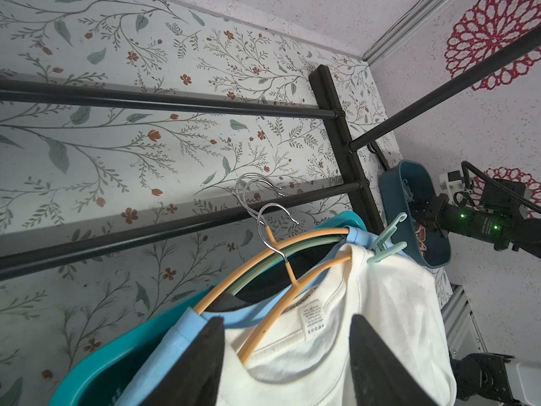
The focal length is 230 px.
Taken left-right from the claw, the teal basket at x=94, y=384 is located 12.9 cm left.
In the wrist camera image, pointing straight at the teal basket at x=94, y=384 requires the gripper to move down.
The forward distance from the fingertips along the approach axis to the teal basket at x=94, y=384 is 2.1 cm.
